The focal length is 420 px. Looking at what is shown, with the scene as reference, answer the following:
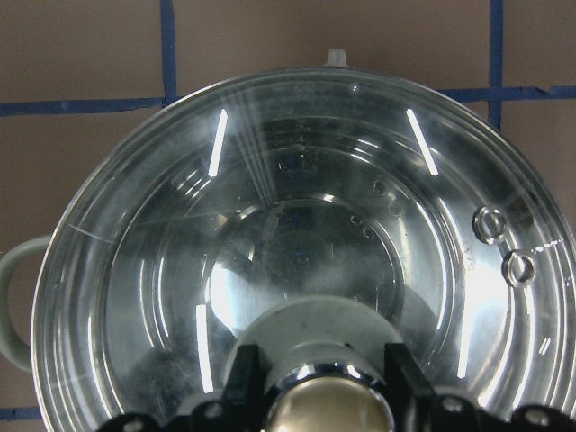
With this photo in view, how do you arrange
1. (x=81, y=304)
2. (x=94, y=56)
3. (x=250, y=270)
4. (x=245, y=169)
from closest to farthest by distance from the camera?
1. (x=81, y=304)
2. (x=245, y=169)
3. (x=250, y=270)
4. (x=94, y=56)

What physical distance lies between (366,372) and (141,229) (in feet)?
0.412

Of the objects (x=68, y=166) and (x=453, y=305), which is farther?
(x=68, y=166)

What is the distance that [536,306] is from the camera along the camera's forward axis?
0.635 ft

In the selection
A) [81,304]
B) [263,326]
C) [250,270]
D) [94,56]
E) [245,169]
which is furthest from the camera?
[94,56]

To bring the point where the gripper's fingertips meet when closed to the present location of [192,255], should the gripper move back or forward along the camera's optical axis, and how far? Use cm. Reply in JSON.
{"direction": "forward", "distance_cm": 6.2}

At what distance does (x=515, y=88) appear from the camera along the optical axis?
31.2 centimetres

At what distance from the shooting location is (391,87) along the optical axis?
0.599 feet

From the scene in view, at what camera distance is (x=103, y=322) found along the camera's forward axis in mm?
195

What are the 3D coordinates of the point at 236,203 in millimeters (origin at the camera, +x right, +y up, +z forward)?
(-28, 6, 222)

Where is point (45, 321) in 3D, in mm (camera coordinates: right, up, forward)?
(-104, -45, 178)

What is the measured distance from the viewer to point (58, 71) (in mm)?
308

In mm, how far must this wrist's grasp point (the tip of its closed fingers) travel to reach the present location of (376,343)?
26

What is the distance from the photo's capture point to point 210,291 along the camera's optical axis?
237 millimetres

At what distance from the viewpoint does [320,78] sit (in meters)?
0.181

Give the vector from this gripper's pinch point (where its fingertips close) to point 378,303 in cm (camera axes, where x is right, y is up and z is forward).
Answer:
(4.4, 0.3, 10.3)

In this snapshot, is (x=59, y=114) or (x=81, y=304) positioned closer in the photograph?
(x=81, y=304)

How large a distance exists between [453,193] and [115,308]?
17.2cm

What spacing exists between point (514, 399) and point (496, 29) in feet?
0.835

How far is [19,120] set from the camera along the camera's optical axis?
31.1cm

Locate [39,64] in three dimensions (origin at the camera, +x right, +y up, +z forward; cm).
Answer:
(-18.5, 11.2, 30.7)

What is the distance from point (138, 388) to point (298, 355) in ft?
0.369

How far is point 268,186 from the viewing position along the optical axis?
22.3 centimetres

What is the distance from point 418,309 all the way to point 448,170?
0.090 meters

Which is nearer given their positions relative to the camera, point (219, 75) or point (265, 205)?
point (265, 205)

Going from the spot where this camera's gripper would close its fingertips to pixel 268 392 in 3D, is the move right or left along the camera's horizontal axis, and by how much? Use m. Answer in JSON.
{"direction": "left", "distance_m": 0.018}

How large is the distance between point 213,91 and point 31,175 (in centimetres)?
21.4
